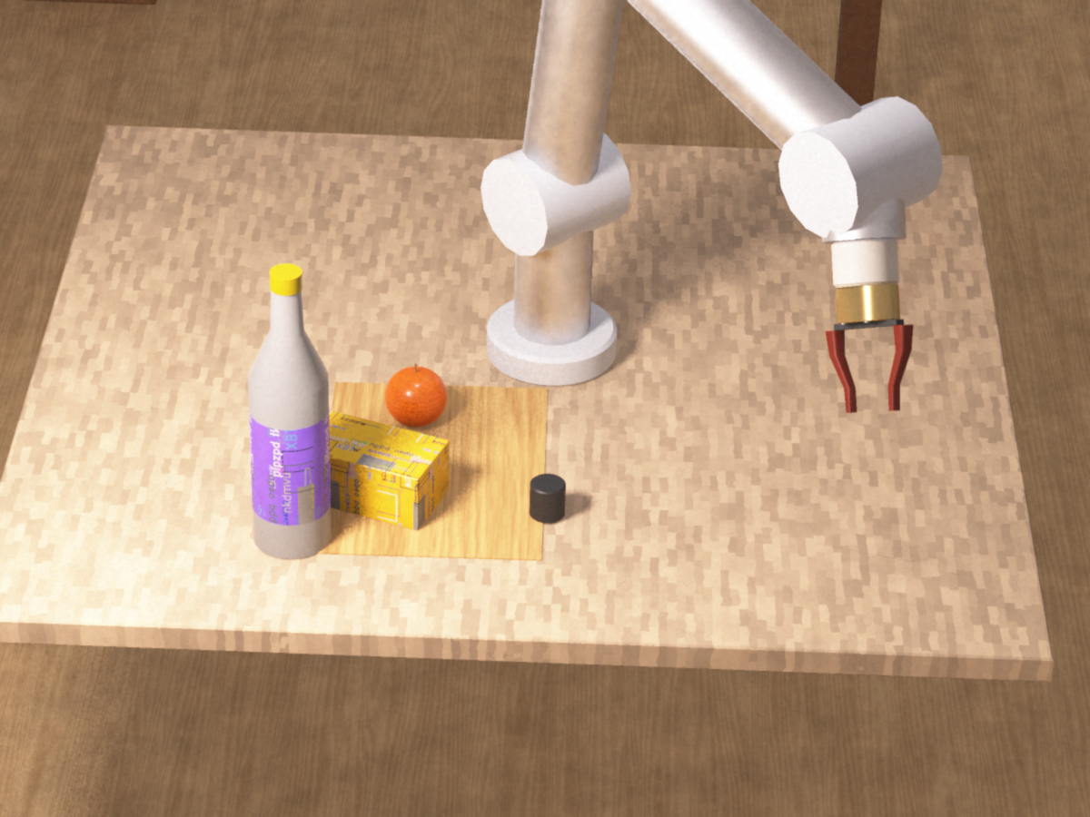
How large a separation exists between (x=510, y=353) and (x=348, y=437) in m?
0.26

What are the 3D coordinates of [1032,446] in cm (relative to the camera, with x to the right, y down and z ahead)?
(69.0, 5.3, 457.0)

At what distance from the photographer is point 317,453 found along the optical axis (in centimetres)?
306.2

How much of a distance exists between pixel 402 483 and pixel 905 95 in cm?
250.1

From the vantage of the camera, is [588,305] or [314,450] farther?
[588,305]

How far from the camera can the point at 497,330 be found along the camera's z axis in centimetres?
340.7

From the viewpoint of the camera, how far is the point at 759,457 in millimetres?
3283

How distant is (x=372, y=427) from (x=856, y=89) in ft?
7.02

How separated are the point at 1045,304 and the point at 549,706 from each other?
1246 mm

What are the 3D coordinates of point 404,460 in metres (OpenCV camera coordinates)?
(-0.137, 0.051, 3.152)

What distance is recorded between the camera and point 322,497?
3095 mm

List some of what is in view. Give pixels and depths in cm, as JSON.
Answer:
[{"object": "box", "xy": [386, 470], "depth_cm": 313.6}]

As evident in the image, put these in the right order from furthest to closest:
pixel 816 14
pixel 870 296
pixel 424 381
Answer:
1. pixel 816 14
2. pixel 424 381
3. pixel 870 296

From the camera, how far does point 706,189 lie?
147.30 inches

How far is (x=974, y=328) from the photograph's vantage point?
11.485 ft

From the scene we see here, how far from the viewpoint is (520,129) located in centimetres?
531.4

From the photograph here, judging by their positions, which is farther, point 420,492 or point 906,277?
point 906,277

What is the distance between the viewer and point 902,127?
3.03m
